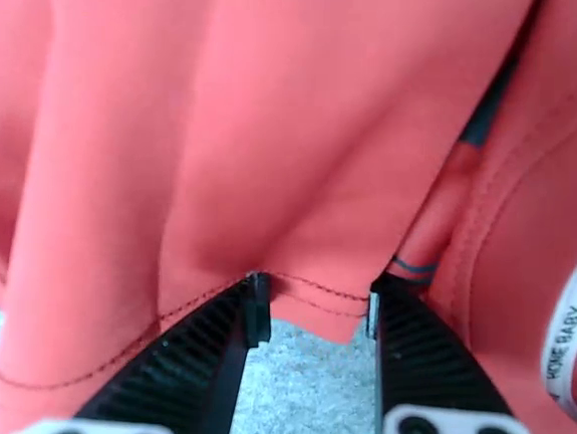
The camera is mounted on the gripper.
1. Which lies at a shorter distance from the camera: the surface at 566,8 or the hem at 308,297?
The surface at 566,8.
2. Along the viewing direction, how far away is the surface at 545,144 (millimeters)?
About 89 millimeters.
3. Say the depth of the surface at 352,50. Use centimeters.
About 9.0 centimeters.
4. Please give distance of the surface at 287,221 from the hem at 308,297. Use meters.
About 0.022 meters.
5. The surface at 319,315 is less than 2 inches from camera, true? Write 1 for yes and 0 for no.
0
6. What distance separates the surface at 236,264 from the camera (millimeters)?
About 120 millimeters.
